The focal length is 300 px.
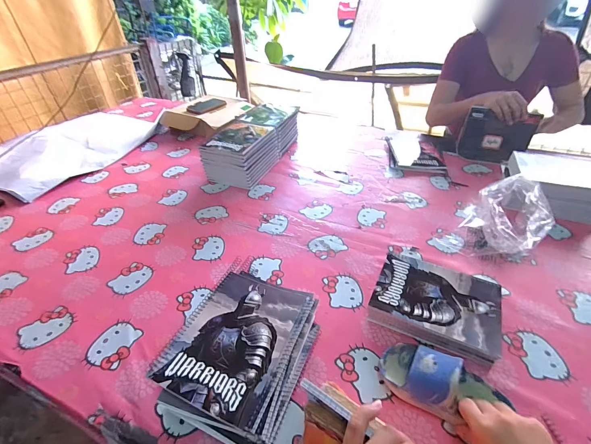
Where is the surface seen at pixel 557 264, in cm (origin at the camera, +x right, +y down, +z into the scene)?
(55.6, 9.1, 63.3)

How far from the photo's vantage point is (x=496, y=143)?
1.005 meters

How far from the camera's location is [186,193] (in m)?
0.883

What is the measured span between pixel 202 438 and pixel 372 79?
1806 mm

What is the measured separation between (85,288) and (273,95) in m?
1.769

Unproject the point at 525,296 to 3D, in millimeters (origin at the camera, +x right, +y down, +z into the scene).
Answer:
(438, 141, 568)

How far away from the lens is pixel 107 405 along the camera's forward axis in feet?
1.413

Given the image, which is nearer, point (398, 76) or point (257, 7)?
point (398, 76)

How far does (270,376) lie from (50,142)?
128.2 centimetres

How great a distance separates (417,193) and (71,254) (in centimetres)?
89.0

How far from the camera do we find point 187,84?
6.595 ft

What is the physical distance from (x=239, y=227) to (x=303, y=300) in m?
0.331

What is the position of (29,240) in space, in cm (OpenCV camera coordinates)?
(-63.9, 4.5, 71.7)

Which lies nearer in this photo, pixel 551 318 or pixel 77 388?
pixel 77 388

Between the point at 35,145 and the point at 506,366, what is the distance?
1540 mm

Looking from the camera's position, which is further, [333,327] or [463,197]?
[463,197]

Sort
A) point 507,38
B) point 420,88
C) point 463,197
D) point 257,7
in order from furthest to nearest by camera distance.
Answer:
point 257,7 → point 420,88 → point 507,38 → point 463,197

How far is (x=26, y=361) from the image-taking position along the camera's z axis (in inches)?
19.02

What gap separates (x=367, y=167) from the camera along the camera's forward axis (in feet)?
3.196

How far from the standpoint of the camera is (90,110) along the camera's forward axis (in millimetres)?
1476

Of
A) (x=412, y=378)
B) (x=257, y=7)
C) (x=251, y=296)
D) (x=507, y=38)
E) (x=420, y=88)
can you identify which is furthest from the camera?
(x=257, y=7)

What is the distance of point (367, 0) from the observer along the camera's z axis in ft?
5.069

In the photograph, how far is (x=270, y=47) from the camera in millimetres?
2029
